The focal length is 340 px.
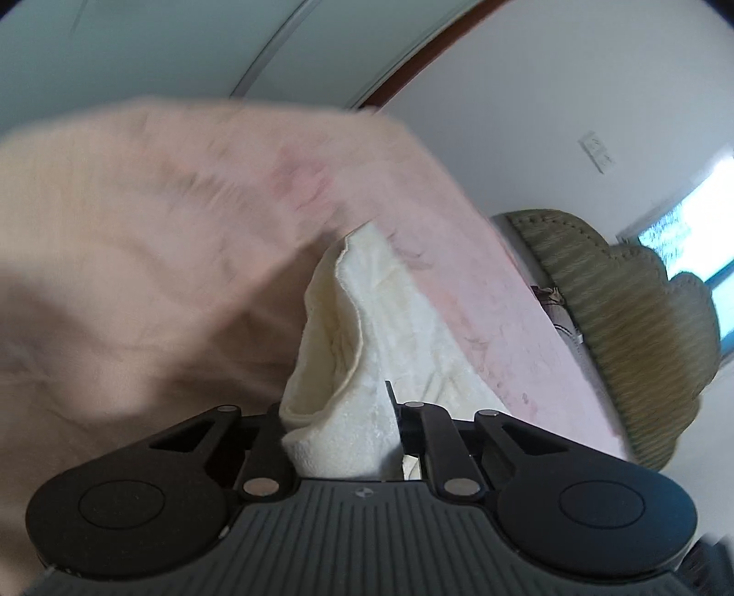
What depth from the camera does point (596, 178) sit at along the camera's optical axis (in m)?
1.145

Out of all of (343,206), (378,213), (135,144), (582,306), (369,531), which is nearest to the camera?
(369,531)

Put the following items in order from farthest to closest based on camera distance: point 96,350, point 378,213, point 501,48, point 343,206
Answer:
point 501,48 → point 378,213 → point 343,206 → point 96,350

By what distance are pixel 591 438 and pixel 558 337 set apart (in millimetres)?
255

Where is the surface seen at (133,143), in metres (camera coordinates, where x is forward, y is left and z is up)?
(0.146, 0.132, 0.094)

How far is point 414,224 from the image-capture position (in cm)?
37.9

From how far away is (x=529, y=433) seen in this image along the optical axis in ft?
0.266

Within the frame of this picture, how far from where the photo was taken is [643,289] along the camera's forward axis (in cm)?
119.6

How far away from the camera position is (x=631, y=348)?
1.322 m

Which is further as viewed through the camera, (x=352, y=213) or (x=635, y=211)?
(x=635, y=211)

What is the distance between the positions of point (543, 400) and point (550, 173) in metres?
1.173

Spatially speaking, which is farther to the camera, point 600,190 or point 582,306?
point 582,306

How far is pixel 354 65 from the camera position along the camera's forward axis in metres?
0.952

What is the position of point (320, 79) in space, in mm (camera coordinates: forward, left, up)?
(894, 134, 715)

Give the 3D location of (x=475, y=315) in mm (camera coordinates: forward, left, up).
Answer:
(394, -134, -10)

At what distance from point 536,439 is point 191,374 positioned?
0.126 meters

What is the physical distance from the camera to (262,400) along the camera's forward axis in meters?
0.142

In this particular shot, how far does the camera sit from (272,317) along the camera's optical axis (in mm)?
164

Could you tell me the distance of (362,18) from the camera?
68.8cm

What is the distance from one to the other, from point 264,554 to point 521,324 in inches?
22.28

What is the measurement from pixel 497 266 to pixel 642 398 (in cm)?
164.6

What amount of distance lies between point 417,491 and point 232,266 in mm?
137

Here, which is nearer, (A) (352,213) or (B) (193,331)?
(B) (193,331)
